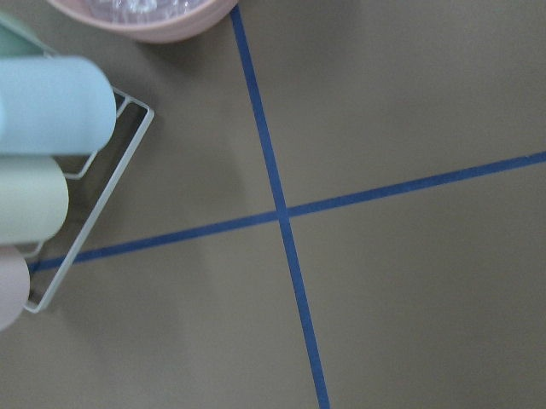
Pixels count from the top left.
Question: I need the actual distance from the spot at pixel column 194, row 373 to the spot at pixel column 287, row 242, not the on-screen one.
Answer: 150 mm.

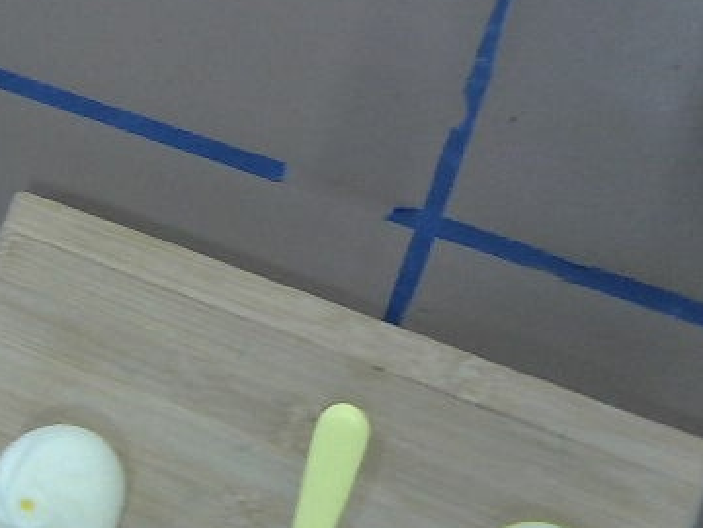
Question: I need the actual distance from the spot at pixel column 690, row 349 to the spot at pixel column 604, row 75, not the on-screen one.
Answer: 124 mm.

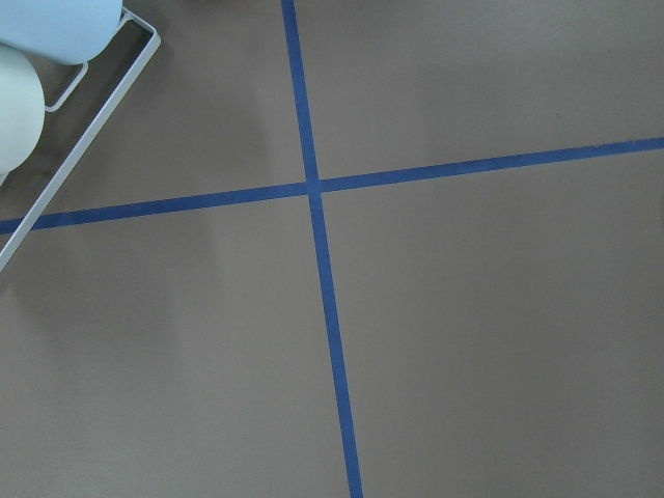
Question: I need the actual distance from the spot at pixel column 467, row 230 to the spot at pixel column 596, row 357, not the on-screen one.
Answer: 148 mm.

